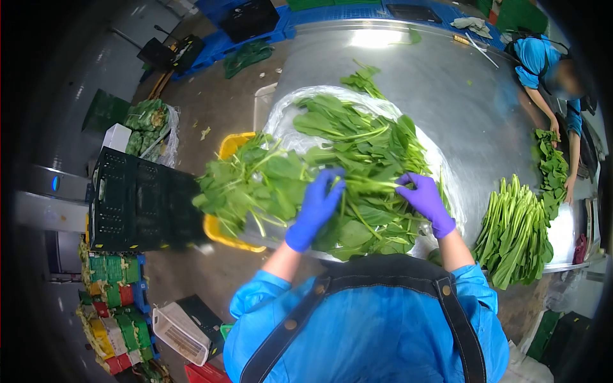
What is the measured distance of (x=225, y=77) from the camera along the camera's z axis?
156.9 centimetres

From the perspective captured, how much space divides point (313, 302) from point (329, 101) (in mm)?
570

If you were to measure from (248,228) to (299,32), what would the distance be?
95.3cm

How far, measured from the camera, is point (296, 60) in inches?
26.11

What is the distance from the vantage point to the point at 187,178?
4.463 ft

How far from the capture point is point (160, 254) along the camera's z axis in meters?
1.720

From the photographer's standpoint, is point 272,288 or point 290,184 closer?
point 272,288

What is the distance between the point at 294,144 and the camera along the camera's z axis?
62.3 cm

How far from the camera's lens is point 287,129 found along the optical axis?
2.150 ft

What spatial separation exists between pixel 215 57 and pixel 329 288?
2.725 m

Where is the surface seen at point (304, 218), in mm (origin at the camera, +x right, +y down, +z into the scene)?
(-19, 26, 350)

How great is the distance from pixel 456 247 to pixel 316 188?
297 millimetres

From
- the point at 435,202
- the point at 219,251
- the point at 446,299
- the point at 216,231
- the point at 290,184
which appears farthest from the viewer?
the point at 219,251

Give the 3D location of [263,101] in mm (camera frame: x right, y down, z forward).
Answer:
(-399, -785, 1327)

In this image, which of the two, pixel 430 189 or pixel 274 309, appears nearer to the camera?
pixel 274 309

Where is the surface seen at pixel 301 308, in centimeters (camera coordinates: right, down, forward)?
(-1.8, 13.8, 23.3)

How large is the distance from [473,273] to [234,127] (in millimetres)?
2149

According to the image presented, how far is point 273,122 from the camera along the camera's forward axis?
62.5cm

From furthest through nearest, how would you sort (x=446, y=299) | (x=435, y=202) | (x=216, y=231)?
(x=216, y=231)
(x=435, y=202)
(x=446, y=299)

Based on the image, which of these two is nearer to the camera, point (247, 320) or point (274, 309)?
point (247, 320)

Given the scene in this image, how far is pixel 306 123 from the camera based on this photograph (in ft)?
1.973

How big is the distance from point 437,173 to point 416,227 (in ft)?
0.558

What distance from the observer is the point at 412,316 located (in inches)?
7.70
